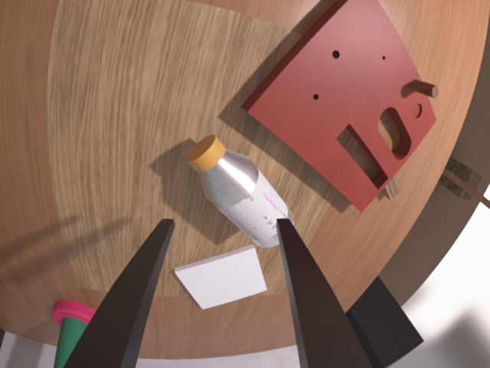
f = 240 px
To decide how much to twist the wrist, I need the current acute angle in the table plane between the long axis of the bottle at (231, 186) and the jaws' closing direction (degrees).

About 55°.

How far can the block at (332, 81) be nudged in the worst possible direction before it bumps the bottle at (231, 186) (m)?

About 0.029 m.

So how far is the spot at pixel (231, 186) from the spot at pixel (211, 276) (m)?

About 0.166 m.

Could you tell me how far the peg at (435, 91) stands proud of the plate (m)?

About 0.030 m.

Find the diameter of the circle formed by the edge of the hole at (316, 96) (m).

About 0.006 m.

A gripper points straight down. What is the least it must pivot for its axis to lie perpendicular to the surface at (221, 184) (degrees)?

About 29°.

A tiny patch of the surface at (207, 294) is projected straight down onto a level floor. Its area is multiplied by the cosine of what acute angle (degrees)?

About 0°.

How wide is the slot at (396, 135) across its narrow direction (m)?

About 0.034 m.

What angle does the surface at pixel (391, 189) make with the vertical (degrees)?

About 89°.

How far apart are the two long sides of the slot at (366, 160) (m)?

About 0.021 m.

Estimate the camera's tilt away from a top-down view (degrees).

About 34°.

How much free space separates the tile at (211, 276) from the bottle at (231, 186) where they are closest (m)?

About 0.036 m.

